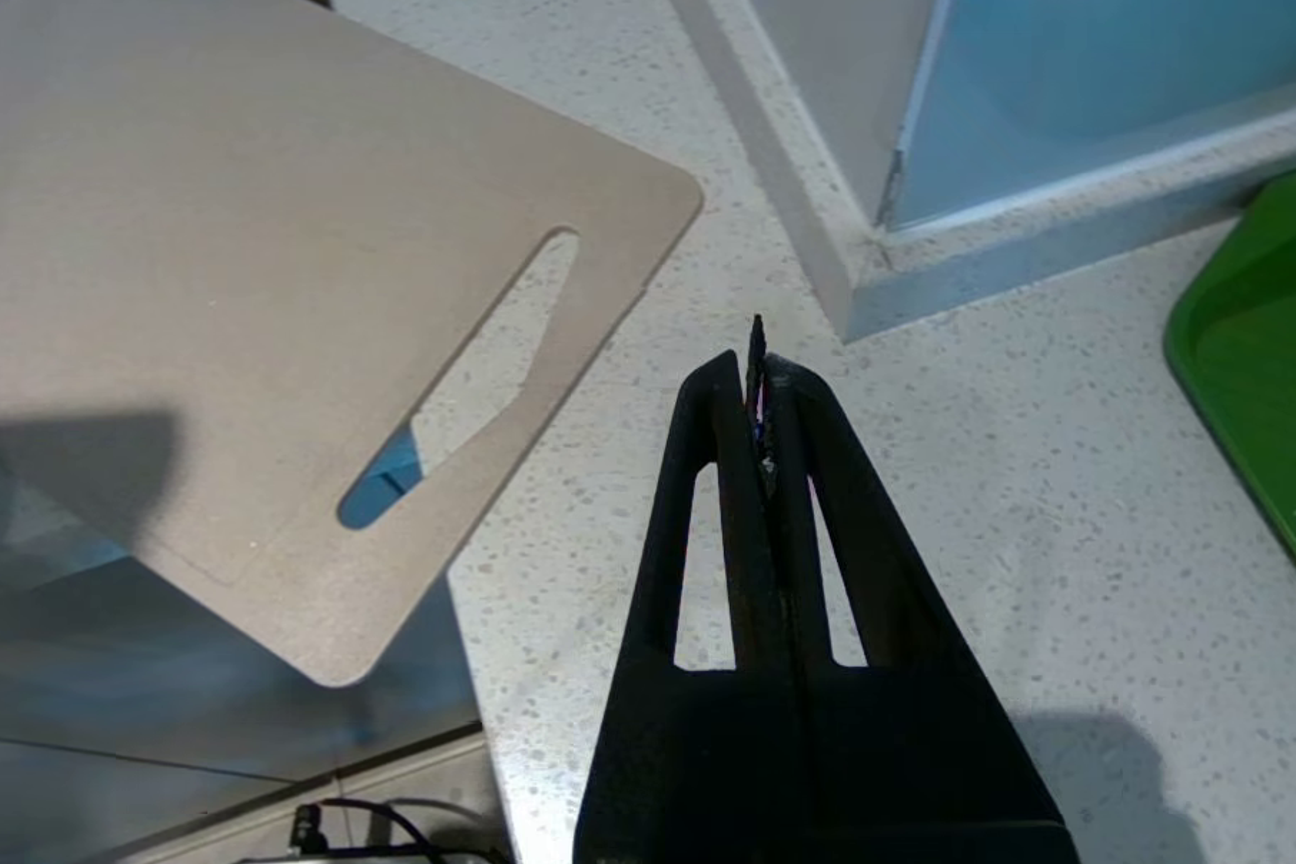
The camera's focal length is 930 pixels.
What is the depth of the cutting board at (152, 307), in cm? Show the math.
Actual size ~ 24.7 cm
Edges: (31, 484), (349, 21)
Size in the image = sqrt((349 - 31)**2 + (484 - 21)**2) = 562 px
Depth = focal length * actual size / size in the image = 930 * 24.7 / 562 = 40.9 cm
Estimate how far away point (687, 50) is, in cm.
42.7
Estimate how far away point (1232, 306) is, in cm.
34.1
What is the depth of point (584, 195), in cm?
38.9
